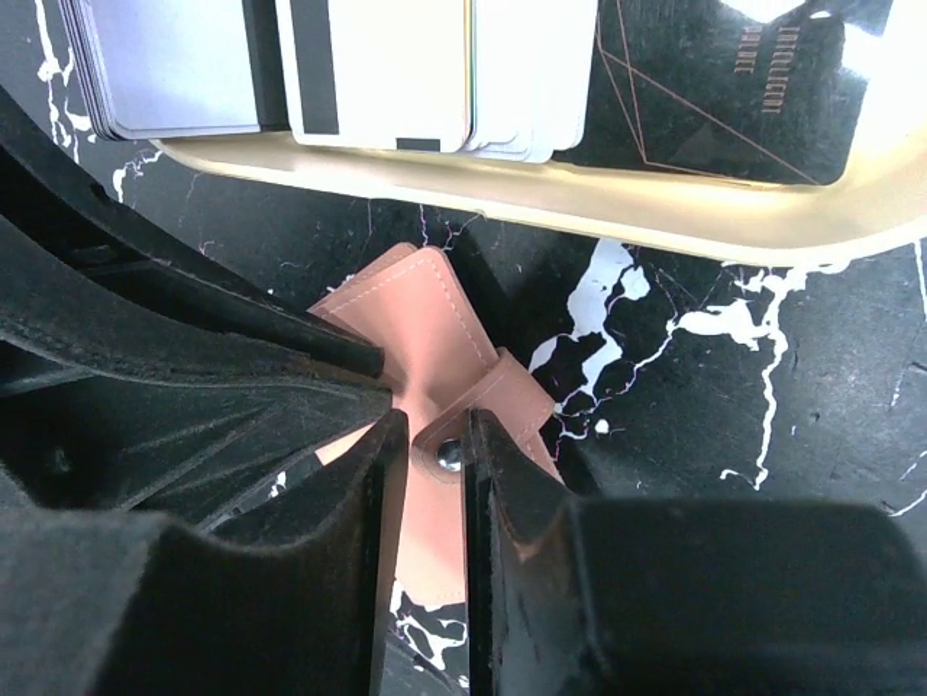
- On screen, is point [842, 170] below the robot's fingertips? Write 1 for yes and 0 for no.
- 0
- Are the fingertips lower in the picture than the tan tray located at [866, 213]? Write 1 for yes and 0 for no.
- 1
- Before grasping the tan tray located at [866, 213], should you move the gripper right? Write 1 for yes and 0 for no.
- 1
